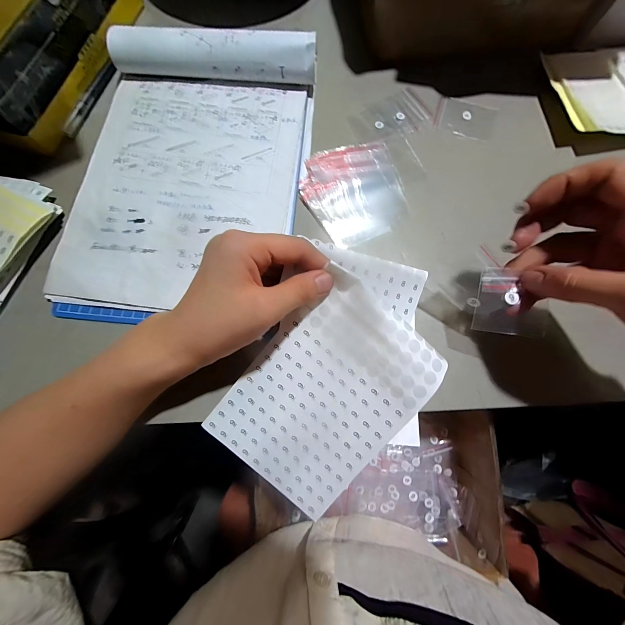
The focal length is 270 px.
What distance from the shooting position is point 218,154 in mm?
288

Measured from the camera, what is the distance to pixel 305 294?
196mm

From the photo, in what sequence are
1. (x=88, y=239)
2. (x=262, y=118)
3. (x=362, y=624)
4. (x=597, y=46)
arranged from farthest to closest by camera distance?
(x=597, y=46) > (x=262, y=118) > (x=88, y=239) > (x=362, y=624)

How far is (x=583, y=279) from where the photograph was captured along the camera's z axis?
16.9 centimetres

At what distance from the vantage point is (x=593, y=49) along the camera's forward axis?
1.066 ft

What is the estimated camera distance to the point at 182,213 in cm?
27.2

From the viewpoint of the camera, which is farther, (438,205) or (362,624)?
(438,205)

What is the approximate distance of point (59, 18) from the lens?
26.3 cm

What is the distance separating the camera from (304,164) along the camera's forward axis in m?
0.289

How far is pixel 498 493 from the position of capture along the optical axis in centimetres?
27.9

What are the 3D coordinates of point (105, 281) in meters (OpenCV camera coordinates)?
(-0.190, -0.028, 0.251)

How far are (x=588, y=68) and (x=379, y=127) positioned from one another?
0.250 metres

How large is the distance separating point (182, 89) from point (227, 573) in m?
0.466

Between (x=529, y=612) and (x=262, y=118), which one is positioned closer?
(x=529, y=612)

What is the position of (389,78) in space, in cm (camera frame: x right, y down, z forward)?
(9.2, -27.9, 32.7)

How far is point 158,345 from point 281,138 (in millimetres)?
244

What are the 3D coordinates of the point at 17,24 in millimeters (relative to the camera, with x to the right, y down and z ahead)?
(-251, -245, 233)

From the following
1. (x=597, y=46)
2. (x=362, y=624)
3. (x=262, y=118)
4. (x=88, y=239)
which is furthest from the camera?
(x=597, y=46)

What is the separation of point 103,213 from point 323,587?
378 millimetres

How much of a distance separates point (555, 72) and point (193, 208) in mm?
429

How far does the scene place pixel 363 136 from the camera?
0.303m

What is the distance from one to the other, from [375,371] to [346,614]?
0.168 meters

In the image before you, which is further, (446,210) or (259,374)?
(446,210)
